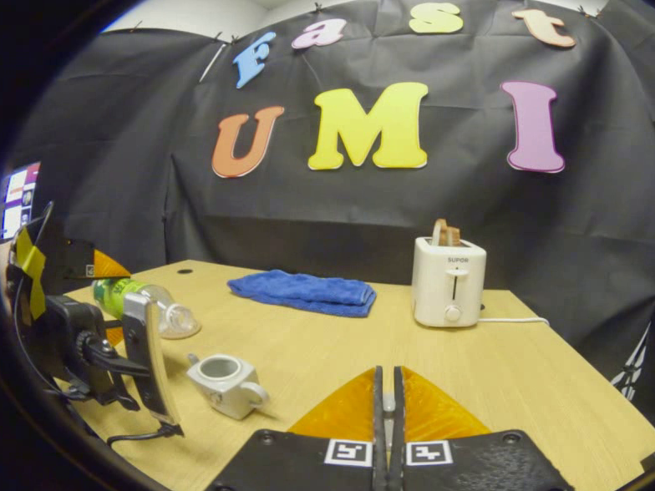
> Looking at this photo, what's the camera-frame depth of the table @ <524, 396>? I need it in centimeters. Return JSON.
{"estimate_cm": 19.9}
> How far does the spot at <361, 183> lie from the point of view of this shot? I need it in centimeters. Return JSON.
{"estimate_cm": 71.9}
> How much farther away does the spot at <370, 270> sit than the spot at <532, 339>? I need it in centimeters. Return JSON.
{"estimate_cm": 40.6}
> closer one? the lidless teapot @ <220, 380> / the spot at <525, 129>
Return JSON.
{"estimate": "lidless teapot @ <220, 380>"}
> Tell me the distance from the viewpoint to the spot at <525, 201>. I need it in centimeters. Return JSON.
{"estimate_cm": 51.2}
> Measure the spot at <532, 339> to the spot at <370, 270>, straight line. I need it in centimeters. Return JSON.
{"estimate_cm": 47.7}
